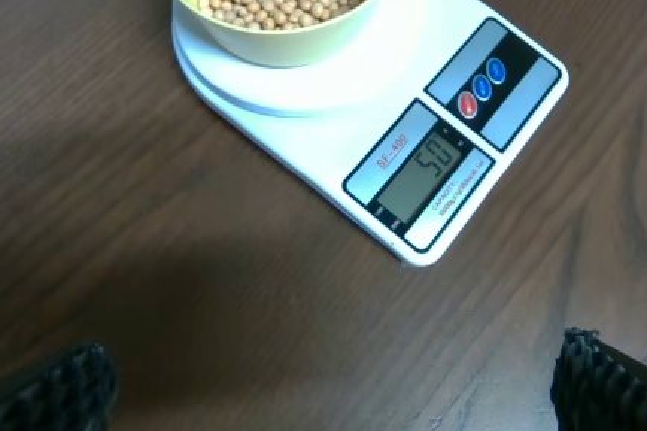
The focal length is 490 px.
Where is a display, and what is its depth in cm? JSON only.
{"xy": [434, 160], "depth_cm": 25.6}
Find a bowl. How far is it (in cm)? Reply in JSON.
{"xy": [319, 41], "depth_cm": 22.1}
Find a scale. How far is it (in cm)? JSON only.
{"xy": [401, 121], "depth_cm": 26.0}
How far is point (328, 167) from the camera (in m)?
0.250
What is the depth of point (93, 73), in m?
0.294
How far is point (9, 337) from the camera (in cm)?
24.0
